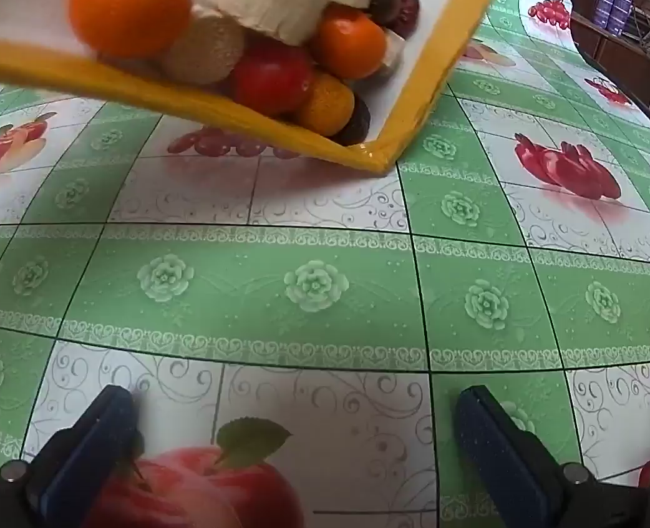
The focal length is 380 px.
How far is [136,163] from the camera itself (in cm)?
18.0

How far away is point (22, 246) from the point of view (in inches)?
5.55

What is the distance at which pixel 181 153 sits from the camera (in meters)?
0.18

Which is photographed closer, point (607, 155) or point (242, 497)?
point (242, 497)

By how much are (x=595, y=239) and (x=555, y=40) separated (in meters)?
0.45

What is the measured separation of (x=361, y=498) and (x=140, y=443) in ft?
0.22

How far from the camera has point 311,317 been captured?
0.13 meters

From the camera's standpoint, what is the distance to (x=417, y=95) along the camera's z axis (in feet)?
0.54

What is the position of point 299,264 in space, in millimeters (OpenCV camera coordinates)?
(-10, 0, 145)

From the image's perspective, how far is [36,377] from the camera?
0.10 m

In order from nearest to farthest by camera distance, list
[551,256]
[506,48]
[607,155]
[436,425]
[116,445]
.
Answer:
[116,445]
[436,425]
[551,256]
[607,155]
[506,48]

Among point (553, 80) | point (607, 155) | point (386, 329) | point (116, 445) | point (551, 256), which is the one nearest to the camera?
point (116, 445)

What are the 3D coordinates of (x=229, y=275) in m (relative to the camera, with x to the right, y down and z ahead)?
(-0.035, 0.004, 0.139)

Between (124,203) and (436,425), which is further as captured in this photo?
(124,203)

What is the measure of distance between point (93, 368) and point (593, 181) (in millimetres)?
288

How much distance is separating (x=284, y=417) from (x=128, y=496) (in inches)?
2.12

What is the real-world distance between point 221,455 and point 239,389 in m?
0.02

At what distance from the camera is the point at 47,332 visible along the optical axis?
0.381ft

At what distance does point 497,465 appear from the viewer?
80 millimetres

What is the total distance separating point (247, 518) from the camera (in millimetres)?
87

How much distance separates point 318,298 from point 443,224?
6.8cm

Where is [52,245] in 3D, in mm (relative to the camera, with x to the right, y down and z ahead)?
(-123, -10, 143)

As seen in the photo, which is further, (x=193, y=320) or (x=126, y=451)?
(x=193, y=320)
